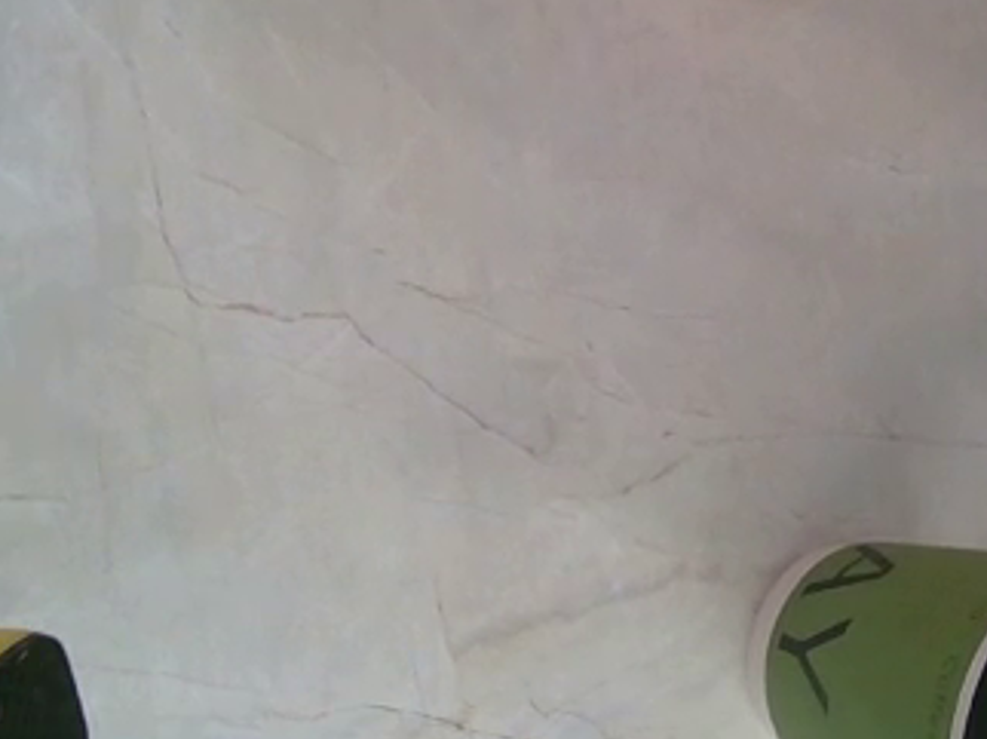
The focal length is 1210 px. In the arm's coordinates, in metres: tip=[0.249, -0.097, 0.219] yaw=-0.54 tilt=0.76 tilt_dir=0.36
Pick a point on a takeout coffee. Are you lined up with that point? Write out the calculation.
Takeout coffee: pixel (893, 679)
Where the gripper would land if lowered vertically: (204, 490)
Error right in the picture ≈ 0.132 m
Error up in the picture ≈ -0.042 m
Picture right, in the arm's axes = (cos(yaw), sin(yaw)) = (cos(-0.54), sin(-0.54)) = (0.858, -0.514)
Picture up, in the arm's axes = (-sin(yaw), cos(yaw)) = (0.514, 0.858)
Move = error right × picture right + error up × picture up = 0.132 × (0.858, -0.514) + (-0.042) × (0.514, 0.858) = (0.092, -0.104) m
Target = tip + move = (0.249, -0.097) + (0.092, -0.104) = (0.341, -0.201) m
Length of the move = √(0.092² + (-0.104)²) = 0.139 m
Lined up (within 0.02 m)? 0.139 ≥ 0.02, so no
